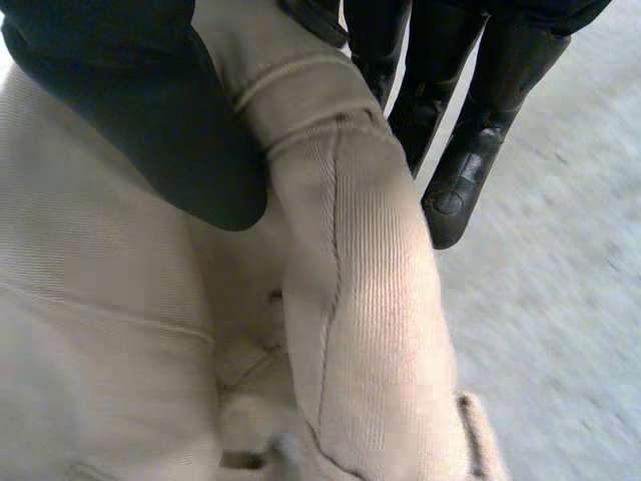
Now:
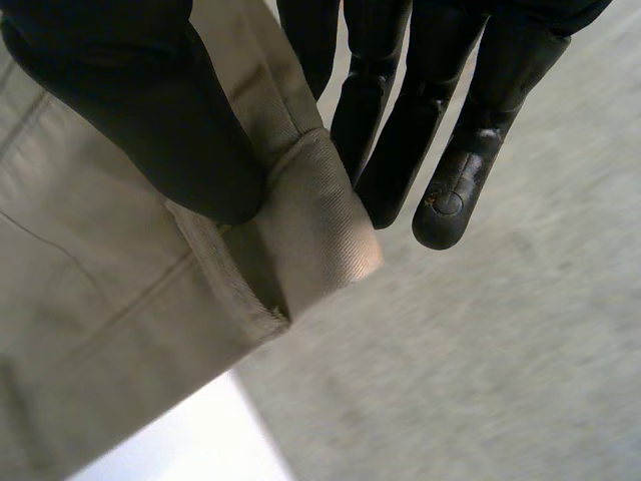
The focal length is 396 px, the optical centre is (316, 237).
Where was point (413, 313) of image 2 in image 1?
[629, 343]
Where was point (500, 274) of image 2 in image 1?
out of view
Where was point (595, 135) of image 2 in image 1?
out of view
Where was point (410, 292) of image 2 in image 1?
[623, 310]
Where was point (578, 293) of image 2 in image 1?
out of view
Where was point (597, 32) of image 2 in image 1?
out of view
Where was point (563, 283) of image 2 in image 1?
out of view
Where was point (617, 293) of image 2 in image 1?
out of view
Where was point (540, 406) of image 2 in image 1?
out of view
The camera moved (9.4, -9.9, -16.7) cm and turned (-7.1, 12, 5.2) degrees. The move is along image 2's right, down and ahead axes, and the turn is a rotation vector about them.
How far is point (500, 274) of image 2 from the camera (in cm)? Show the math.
Match in image 1: out of view, so can't triangulate
Depth by eye ≈ 65.4 cm
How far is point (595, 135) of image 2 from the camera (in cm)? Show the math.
Match in image 1: out of view, so can't triangulate
Depth by eye ≈ 63.1 cm
